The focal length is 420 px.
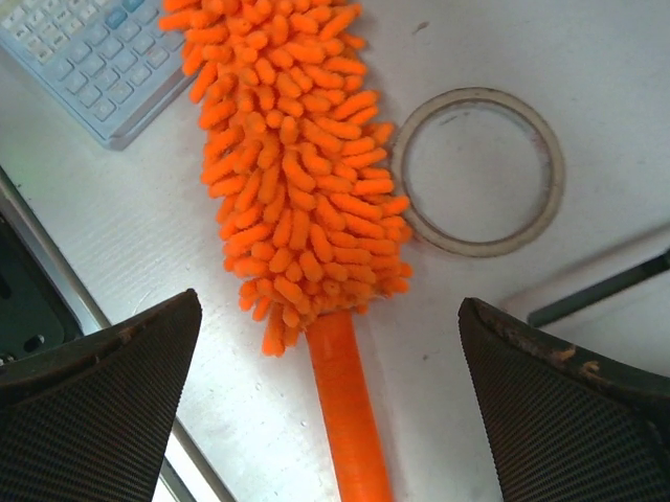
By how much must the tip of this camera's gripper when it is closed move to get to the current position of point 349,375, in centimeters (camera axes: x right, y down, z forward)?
(0.9, 3.9, 4.3)

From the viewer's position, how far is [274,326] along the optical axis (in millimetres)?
197

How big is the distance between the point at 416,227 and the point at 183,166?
130 millimetres

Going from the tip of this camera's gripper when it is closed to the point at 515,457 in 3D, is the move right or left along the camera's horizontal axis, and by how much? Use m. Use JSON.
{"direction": "right", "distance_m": 0.047}

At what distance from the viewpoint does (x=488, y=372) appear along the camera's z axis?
0.399 ft

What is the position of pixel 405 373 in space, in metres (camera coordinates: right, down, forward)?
(0.038, 0.062, 0.217)

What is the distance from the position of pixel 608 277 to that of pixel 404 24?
17.6 cm

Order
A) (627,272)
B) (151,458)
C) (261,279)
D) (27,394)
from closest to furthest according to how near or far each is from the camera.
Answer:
1. (27,394)
2. (151,458)
3. (261,279)
4. (627,272)

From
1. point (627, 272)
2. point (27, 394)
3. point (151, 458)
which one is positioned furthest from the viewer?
point (627, 272)

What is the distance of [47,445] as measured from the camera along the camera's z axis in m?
0.071

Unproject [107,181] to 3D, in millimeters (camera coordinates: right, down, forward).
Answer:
(-124, -41, 226)

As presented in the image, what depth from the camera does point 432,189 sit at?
8.86 inches

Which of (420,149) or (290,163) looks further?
(420,149)

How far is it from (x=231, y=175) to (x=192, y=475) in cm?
15.6

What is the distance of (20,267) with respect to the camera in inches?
8.39

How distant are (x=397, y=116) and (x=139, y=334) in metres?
0.179

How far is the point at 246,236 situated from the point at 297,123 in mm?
57

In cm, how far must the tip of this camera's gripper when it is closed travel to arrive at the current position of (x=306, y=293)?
3.8

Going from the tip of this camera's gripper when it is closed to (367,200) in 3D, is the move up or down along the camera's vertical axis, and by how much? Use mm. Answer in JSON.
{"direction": "up", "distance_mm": 44}

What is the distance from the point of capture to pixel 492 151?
22.7 centimetres

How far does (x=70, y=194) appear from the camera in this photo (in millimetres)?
225

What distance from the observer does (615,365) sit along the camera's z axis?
0.287ft

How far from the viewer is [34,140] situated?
0.227m

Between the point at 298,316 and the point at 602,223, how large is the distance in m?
0.172

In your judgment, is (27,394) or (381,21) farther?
(381,21)

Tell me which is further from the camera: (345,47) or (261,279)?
(345,47)

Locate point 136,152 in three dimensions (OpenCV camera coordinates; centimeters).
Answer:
(-10.9, -5.7, 22.7)
